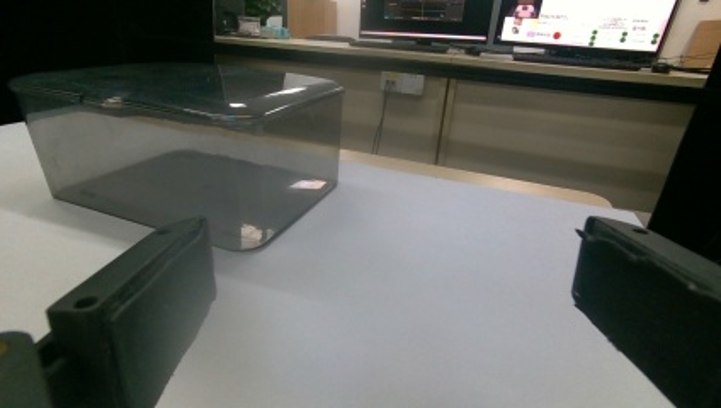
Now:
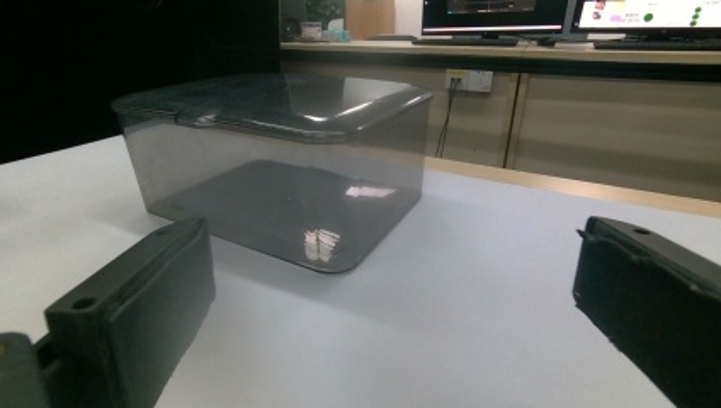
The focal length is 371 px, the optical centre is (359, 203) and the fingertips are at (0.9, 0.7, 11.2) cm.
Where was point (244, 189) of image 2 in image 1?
[157, 173]
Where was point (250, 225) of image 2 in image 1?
[166, 209]
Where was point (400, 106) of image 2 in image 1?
[311, 96]
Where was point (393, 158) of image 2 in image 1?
[308, 148]
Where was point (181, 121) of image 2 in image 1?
[86, 103]
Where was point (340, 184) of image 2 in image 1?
[258, 171]
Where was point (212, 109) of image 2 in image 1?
[121, 91]
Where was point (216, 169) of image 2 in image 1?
[128, 152]
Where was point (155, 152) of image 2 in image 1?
[60, 135]
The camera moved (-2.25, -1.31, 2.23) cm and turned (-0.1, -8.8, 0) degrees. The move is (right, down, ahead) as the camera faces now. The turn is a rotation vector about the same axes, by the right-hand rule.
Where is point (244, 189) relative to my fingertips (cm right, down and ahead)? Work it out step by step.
Match in image 1: (157, 173)
Lens distortion: small, but there's too little parallax to triangulate reliably
Depth by eye ≈ 26.0 cm
Right of the camera = (x − centre x) × depth ÷ focal length = (244 − 359) × 26.0 ÷ 371 = -8.1 cm
Down from the camera = (y − centre y) × depth ÷ focal length = (189 − 203) × 26.0 ÷ 371 = -1.0 cm
Offset = (right, down, depth) − fingertips = (-8.1, -1.0, 26.0) − (0.9, 0.7, 11.2) = (-9.0, -1.7, 14.8) cm
Between the fingers? no
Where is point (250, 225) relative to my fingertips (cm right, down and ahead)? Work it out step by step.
Match in image 1: (166, 209)
Lens distortion: small, but there's too little parallax to triangulate reliably
Depth by eye ≈ 27.3 cm
Right of the camera = (x − centre x) × depth ÷ focal length = (250 − 359) × 27.3 ÷ 371 = -8.0 cm
Down from the camera = (y − centre y) × depth ÷ focal length = (225 − 203) × 27.3 ÷ 371 = 1.6 cm
Offset = (right, down, depth) − fingertips = (-8.0, 1.6, 27.3) − (0.9, 0.7, 11.2) = (-8.9, 0.9, 16.1) cm
Between the fingers? no
